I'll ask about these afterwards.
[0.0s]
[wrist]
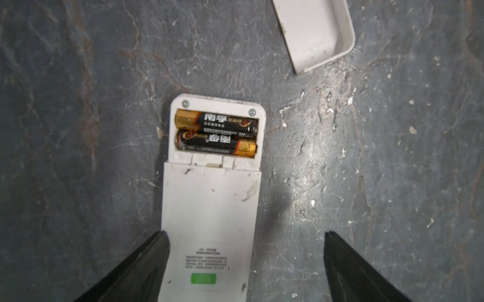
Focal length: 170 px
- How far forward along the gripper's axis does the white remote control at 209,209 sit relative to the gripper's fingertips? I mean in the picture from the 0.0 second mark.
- about 1.1 centimeters
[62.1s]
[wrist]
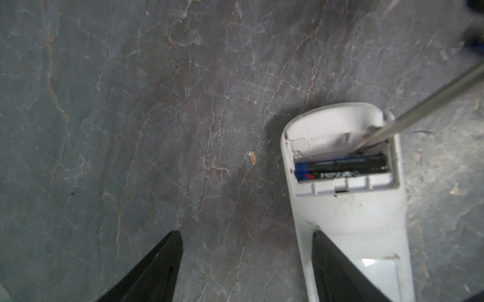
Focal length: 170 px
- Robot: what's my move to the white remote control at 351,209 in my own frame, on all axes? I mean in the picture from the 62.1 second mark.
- 5.5 centimeters to the right, 2.2 centimeters up, 0.2 centimeters forward
